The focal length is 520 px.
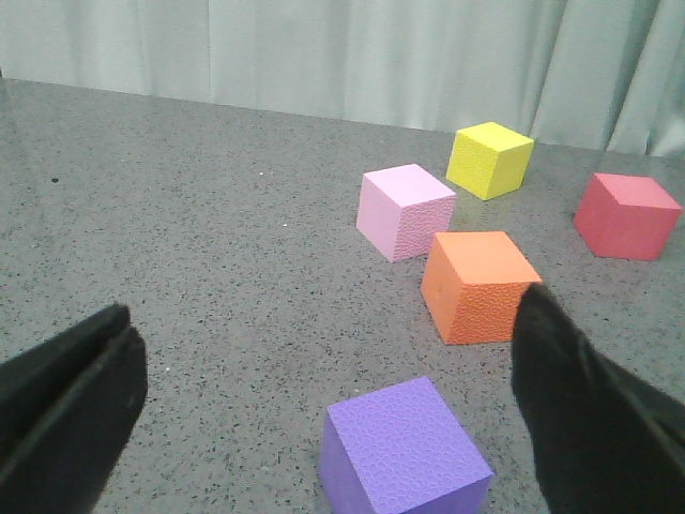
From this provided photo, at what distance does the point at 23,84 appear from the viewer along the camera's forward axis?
0.719 m

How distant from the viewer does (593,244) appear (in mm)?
512

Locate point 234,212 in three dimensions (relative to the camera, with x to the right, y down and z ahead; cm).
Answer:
(-10.5, -2.0, 50.8)

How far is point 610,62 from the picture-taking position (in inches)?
26.18

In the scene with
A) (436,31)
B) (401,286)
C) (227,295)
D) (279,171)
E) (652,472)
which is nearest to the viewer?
(652,472)

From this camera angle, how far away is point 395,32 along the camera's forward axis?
2.193 ft

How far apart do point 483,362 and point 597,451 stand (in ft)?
1.032

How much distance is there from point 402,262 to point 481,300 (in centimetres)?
11.2

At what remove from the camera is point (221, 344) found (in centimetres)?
36.9

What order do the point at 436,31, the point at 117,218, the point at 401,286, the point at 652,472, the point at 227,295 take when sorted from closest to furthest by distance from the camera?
1. the point at 652,472
2. the point at 227,295
3. the point at 401,286
4. the point at 117,218
5. the point at 436,31

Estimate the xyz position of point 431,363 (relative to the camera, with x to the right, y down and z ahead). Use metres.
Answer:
(0.063, 0.092, 0.373)

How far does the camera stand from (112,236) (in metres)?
0.459

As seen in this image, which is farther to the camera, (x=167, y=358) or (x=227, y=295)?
(x=227, y=295)

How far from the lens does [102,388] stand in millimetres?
80

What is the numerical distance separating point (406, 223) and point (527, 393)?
35.2 centimetres

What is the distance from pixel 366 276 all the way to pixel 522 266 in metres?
0.129

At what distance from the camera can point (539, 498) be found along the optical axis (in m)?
0.299

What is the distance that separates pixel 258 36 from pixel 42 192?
1.070ft

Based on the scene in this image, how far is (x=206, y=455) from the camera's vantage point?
300mm

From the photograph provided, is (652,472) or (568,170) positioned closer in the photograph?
(652,472)

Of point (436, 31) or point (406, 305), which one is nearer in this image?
point (406, 305)

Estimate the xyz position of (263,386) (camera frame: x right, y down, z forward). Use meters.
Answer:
(-0.052, 0.100, 0.343)

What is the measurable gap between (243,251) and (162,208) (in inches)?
4.06
